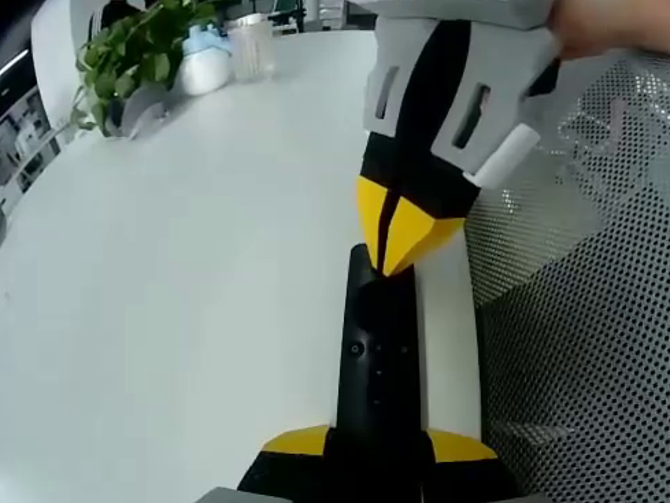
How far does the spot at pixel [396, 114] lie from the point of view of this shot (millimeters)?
121 mm
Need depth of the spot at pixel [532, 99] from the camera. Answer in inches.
2.9 in
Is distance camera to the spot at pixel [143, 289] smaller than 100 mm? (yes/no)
no
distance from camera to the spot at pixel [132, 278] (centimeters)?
19.3 cm
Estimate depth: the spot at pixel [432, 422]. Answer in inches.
4.5 in
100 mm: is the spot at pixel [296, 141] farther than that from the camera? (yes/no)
yes
